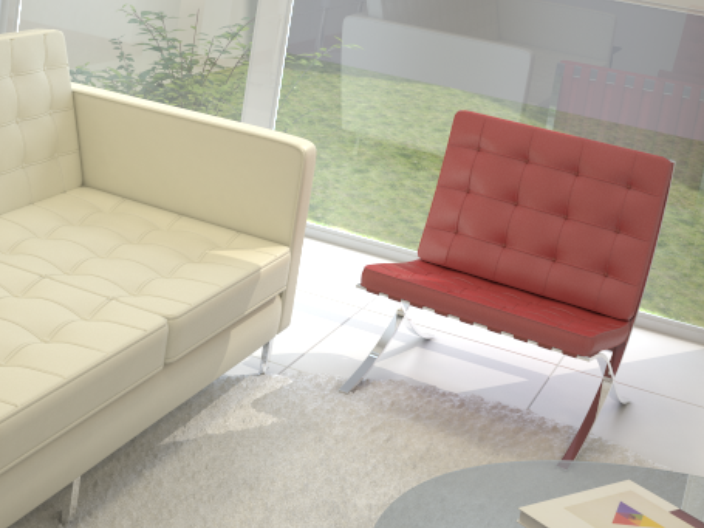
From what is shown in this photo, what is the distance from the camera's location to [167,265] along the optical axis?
3723mm

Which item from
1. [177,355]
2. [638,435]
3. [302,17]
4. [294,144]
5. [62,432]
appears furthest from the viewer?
[302,17]

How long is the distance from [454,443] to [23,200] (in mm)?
1407

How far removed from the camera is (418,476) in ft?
12.4

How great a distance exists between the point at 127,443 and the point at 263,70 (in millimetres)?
2336

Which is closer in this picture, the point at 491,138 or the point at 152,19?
the point at 491,138

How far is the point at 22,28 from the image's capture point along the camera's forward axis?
5.96m

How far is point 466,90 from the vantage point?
5.35 metres

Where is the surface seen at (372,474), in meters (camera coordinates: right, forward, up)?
(0.05, 3.75, -0.54)

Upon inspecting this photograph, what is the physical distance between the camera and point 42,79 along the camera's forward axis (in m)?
4.04

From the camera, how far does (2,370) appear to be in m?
2.89

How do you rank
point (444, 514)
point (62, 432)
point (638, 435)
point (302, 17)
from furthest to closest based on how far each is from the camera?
1. point (302, 17)
2. point (638, 435)
3. point (62, 432)
4. point (444, 514)

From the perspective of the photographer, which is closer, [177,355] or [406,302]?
[177,355]

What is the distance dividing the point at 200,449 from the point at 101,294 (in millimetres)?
540

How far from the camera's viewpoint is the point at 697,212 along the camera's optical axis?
5.17 meters

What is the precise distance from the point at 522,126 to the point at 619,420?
94 centimetres

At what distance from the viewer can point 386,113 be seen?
18.0 feet

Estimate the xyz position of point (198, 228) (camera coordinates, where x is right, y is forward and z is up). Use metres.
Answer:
(-0.45, 4.07, 0.10)

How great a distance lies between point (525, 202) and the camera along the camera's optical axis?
14.5ft

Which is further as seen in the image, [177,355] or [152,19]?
[152,19]

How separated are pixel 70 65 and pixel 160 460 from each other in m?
2.80

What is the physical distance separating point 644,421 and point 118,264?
5.83 ft

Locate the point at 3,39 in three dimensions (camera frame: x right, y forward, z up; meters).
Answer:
(-1.00, 3.85, 0.64)
